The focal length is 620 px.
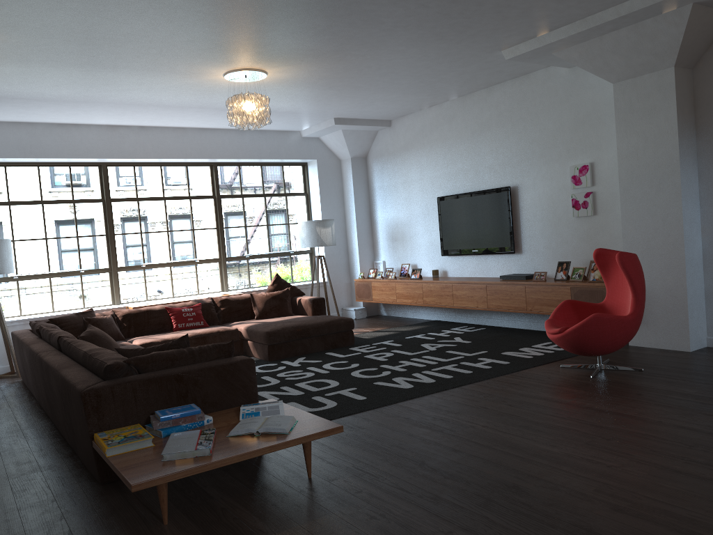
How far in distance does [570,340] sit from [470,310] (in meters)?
3.32

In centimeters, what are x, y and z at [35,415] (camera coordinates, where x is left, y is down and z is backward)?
(269, 124, -518)

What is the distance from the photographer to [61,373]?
3.99 m

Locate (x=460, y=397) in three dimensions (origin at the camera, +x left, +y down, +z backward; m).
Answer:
(-0.79, 0.98, -4.67)

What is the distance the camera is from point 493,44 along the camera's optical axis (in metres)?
5.88

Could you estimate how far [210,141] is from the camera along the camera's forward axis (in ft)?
28.8

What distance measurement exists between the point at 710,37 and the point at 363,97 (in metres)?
3.75

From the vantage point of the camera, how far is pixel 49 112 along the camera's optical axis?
23.3 feet

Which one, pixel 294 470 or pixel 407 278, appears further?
pixel 407 278

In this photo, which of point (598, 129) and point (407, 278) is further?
point (407, 278)

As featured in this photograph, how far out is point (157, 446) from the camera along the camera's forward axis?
319 centimetres

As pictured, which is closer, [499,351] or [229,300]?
[499,351]

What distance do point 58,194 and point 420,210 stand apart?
16.1 feet

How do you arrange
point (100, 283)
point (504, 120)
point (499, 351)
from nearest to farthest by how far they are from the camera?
1. point (499, 351)
2. point (504, 120)
3. point (100, 283)

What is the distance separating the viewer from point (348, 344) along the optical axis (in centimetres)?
726

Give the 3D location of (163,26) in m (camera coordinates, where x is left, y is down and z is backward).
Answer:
(1.47, -1.84, -4.71)

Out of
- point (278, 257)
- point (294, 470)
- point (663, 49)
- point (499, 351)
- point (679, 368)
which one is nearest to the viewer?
point (294, 470)

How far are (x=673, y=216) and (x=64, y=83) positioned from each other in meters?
5.86

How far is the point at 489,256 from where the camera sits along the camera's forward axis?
7895mm

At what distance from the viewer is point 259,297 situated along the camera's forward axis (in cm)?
792

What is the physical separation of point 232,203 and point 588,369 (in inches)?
233

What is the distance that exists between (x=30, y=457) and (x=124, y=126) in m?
5.20

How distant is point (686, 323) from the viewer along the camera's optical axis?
5.56 meters
